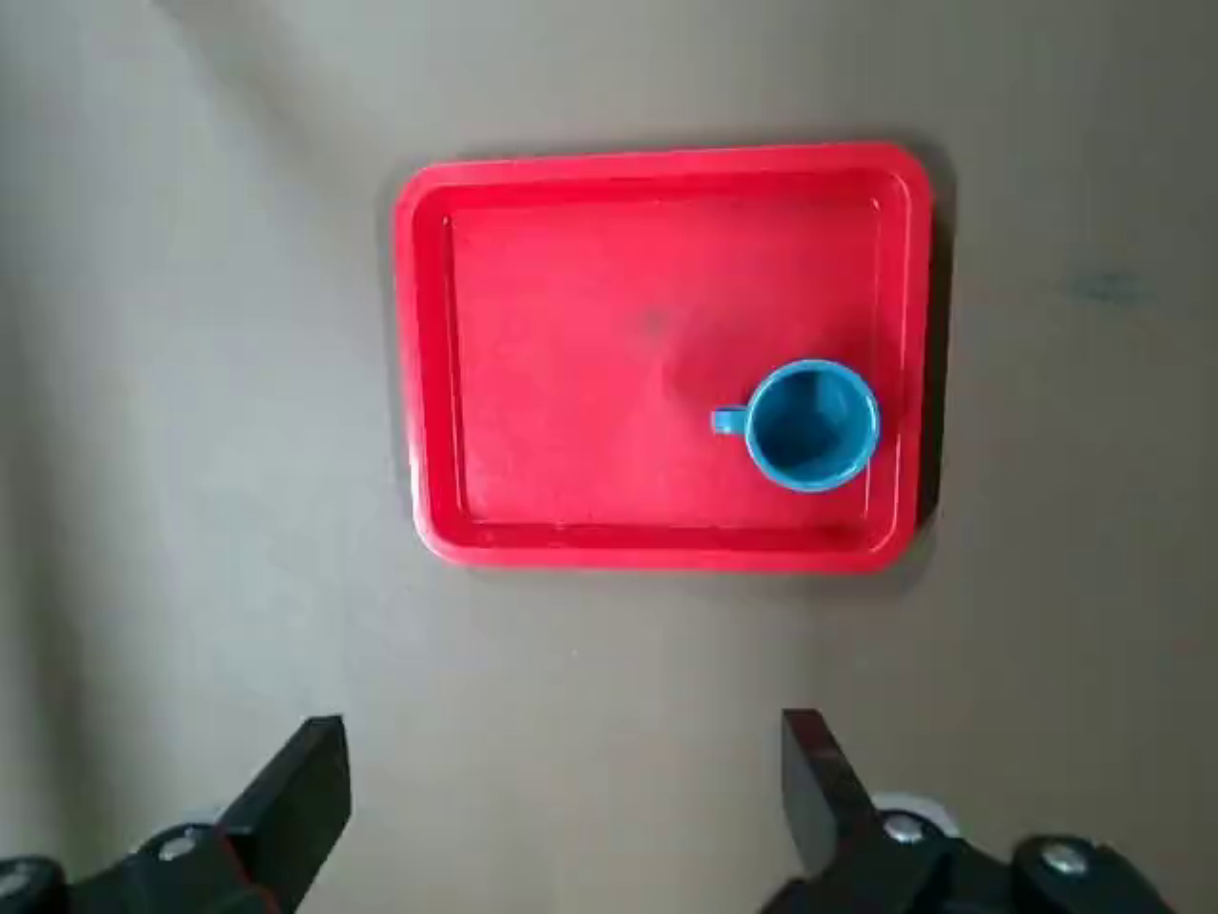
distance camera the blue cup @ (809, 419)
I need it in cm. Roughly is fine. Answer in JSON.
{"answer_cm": 49}
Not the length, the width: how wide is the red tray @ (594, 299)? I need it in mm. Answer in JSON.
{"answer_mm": 331}
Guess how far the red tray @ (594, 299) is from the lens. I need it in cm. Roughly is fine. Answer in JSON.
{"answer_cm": 50}
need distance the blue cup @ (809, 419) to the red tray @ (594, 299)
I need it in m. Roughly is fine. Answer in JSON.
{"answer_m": 0.16}
